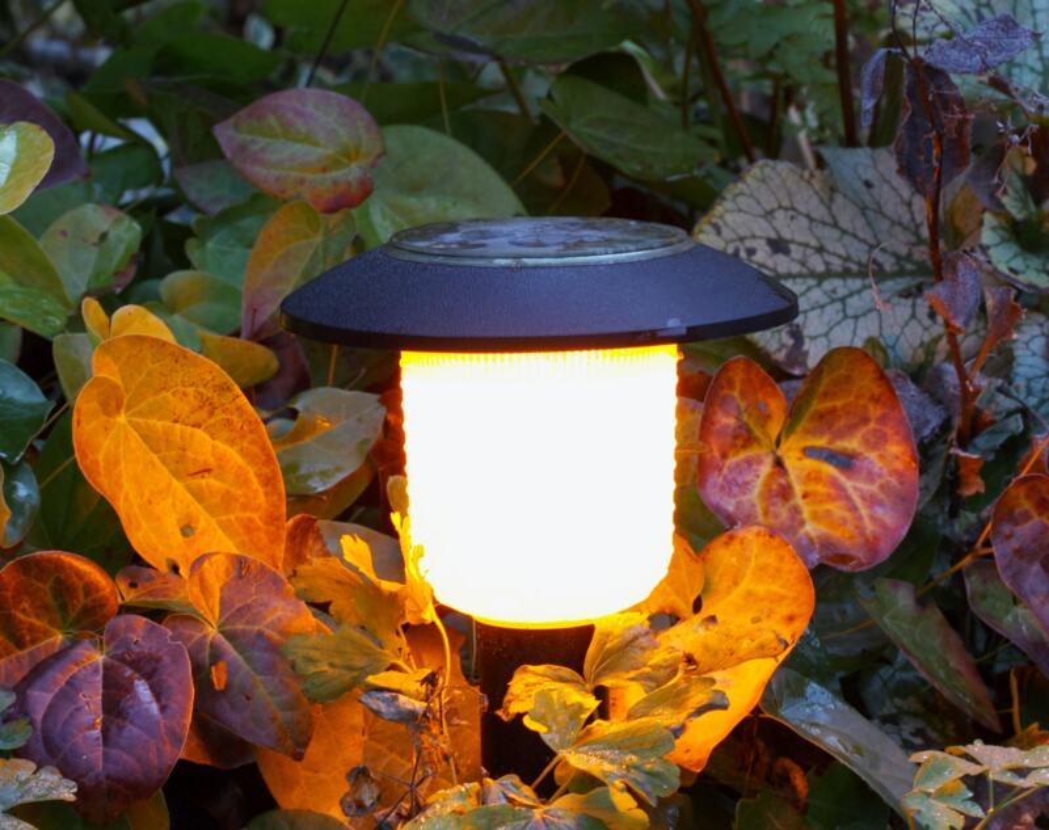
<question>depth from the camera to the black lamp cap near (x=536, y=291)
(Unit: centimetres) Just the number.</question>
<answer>47.2</answer>
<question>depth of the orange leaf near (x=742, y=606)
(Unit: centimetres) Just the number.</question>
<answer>54.4</answer>
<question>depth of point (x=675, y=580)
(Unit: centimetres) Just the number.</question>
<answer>55.1</answer>
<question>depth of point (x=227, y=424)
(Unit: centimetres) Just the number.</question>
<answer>53.2</answer>
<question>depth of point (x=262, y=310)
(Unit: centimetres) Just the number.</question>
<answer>63.3</answer>
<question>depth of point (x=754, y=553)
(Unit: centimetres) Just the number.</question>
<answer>54.4</answer>
